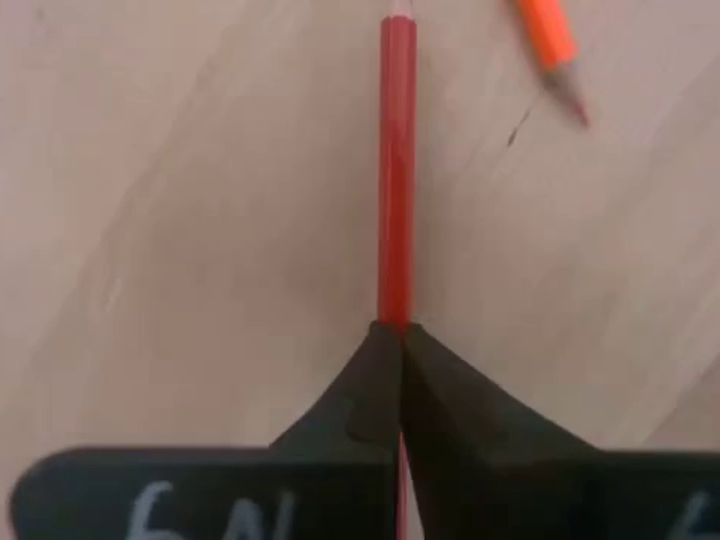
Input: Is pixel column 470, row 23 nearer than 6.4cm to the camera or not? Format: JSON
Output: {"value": false}
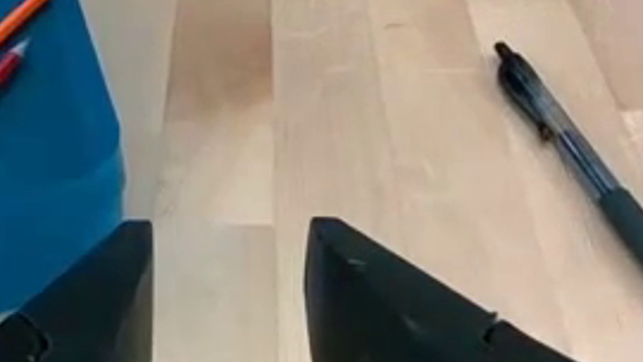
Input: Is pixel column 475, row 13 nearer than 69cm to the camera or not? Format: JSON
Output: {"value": true}
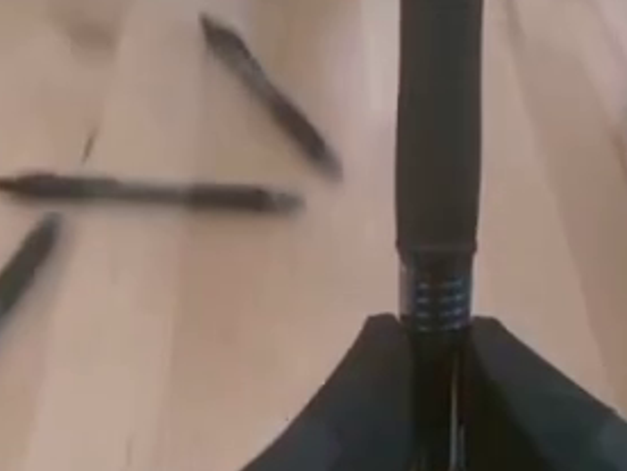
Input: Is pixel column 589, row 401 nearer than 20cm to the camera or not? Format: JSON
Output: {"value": true}
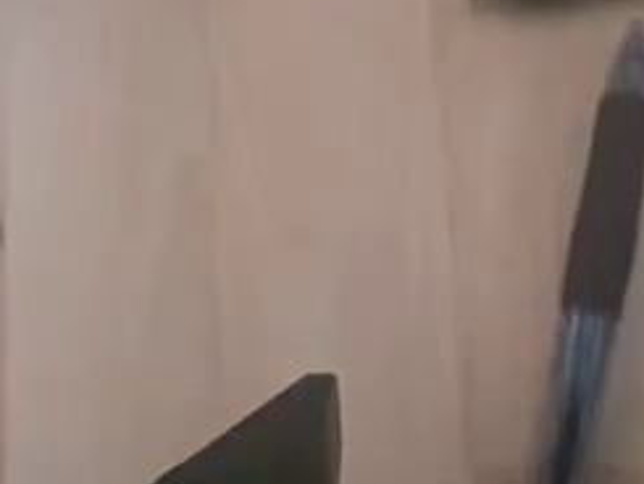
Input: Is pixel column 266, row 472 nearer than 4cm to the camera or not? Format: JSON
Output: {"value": false}
